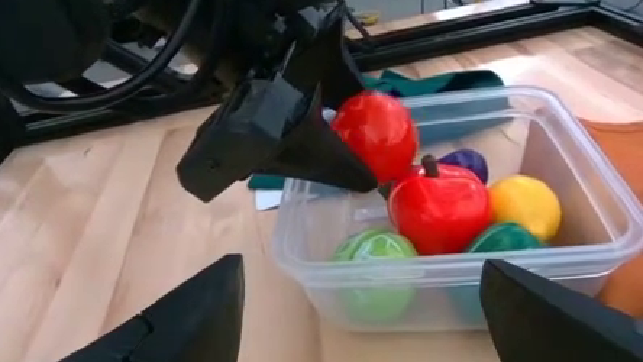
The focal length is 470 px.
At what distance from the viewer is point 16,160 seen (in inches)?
21.24

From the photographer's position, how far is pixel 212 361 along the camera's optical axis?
79 millimetres

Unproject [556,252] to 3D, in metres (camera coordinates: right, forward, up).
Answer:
(0.097, 0.195, -0.030)

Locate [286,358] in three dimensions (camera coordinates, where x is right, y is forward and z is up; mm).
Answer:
(-19, 255, -97)

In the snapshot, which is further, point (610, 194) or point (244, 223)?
point (244, 223)

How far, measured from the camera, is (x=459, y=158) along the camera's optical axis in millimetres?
320

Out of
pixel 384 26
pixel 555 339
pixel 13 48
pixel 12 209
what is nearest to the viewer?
pixel 555 339

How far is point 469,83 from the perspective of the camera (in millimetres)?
436

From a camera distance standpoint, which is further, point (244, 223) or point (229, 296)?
point (244, 223)

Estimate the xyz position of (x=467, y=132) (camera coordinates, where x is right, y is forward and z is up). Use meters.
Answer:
(0.106, 0.349, 0.035)

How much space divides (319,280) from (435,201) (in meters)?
0.08

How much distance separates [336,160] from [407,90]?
0.23m

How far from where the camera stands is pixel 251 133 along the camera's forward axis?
18.3 centimetres

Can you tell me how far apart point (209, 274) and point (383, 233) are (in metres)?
0.18

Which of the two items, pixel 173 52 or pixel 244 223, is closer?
pixel 173 52

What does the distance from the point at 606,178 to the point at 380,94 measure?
12.3 centimetres

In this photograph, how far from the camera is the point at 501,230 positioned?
0.798 feet

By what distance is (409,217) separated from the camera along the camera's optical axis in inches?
10.32

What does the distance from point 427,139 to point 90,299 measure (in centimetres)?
26.8

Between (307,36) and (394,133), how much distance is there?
0.235 feet

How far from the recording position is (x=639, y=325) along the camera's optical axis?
7.5cm

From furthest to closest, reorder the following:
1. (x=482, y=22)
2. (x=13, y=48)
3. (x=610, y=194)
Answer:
(x=482, y=22) > (x=610, y=194) > (x=13, y=48)

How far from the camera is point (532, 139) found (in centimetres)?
32.5
